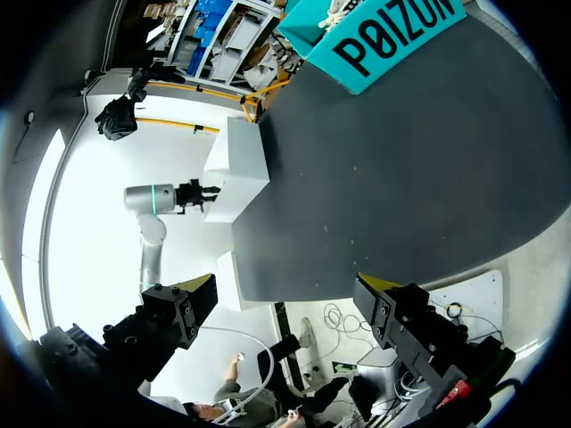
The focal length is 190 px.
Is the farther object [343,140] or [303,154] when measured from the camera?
[303,154]

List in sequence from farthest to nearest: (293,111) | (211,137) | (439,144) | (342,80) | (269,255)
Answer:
1. (211,137)
2. (269,255)
3. (293,111)
4. (342,80)
5. (439,144)

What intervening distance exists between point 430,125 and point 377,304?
0.302m

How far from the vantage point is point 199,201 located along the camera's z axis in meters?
0.617

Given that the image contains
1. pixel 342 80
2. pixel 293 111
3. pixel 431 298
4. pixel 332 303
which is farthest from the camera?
pixel 332 303

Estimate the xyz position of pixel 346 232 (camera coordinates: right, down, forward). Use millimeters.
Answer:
(121, 42, 365)

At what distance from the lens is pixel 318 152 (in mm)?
437

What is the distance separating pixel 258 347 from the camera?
4.802ft

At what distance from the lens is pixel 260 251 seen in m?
0.653

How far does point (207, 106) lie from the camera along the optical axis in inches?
76.01

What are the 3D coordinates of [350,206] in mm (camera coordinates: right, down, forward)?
(126, -10, 360)

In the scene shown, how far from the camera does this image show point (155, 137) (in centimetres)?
162.2

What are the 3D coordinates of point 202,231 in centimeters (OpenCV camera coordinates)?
(-78.2, 18.5, 164.4)

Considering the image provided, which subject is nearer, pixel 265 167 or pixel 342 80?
pixel 342 80

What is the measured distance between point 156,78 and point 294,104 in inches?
72.15

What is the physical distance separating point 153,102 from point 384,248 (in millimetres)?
2576

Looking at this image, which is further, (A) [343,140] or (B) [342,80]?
(A) [343,140]

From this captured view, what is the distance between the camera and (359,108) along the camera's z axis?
1.100 feet

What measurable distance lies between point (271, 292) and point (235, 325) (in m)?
1.238

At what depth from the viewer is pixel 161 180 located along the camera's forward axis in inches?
61.25

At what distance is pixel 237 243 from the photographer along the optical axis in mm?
825

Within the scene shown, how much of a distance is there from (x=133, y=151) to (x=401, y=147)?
7.244ft

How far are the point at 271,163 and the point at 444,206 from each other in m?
0.519
